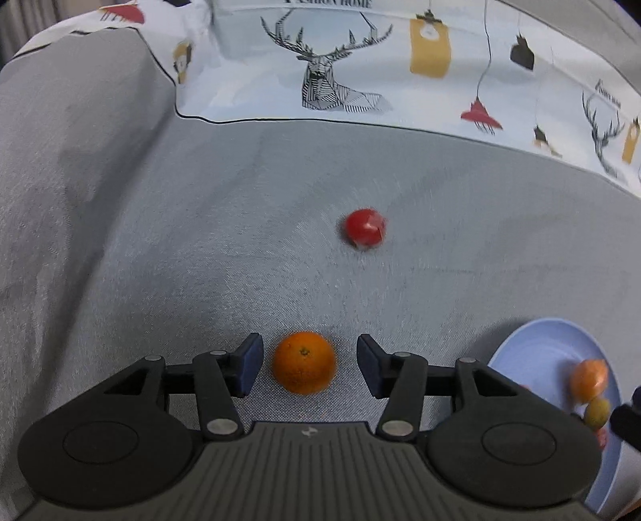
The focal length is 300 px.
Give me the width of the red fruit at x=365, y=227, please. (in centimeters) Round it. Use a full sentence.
A grasp on the red fruit at x=365, y=227 requires a jaw opening of about 3 centimeters.

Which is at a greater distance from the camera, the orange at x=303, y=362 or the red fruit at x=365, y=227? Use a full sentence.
In this photo, of the orange at x=303, y=362 and the red fruit at x=365, y=227, the more distant one is the red fruit.

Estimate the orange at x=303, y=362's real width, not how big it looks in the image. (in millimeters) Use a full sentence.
Side to side, the width of the orange at x=303, y=362 is about 38 millimeters.

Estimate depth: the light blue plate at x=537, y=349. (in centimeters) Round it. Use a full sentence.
From where the picture was taken, the light blue plate at x=537, y=349 is about 19 centimeters away.

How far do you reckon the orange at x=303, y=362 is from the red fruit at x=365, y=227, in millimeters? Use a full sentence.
A straight line from the orange at x=303, y=362 to the red fruit at x=365, y=227 would be 114 millimeters long.

